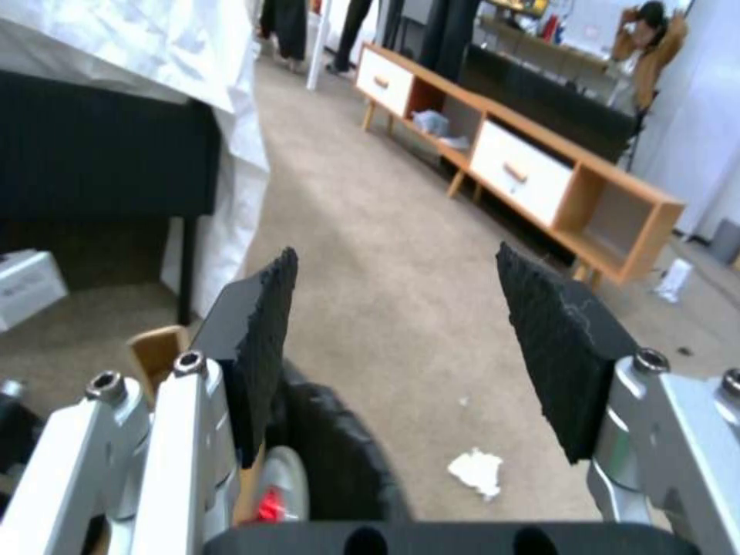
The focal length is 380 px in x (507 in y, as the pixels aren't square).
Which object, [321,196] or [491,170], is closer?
[321,196]

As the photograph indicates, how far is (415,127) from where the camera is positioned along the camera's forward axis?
2.11 metres

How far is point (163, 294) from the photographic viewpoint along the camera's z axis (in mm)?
794

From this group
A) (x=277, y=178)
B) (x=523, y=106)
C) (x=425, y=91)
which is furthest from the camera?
(x=425, y=91)

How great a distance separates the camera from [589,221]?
1686 mm

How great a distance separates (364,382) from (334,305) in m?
0.21

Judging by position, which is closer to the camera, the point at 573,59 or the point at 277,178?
the point at 277,178

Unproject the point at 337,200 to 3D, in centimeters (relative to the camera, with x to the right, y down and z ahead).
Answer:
(-12.9, -23.0, 147.6)

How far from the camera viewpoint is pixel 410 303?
1.09 meters

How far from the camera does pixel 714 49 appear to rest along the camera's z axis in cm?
323.4

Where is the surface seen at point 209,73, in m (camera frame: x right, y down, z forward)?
(-0.240, -0.229, 0.559)

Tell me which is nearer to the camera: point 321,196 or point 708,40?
point 321,196

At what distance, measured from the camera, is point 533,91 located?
1924 mm

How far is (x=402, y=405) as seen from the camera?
0.79 meters

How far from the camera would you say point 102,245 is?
33.01 inches

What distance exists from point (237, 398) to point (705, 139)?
4512 mm

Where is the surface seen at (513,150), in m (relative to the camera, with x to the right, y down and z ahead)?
(0.641, -0.429, 1.678)

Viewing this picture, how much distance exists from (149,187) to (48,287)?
16.20 inches

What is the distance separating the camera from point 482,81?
2151 millimetres

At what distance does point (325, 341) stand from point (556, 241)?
1428mm

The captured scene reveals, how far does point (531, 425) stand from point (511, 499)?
0.21 m

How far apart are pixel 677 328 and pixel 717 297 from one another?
3.185 ft

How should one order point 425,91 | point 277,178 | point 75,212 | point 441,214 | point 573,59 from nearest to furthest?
1. point 75,212
2. point 277,178
3. point 441,214
4. point 425,91
5. point 573,59
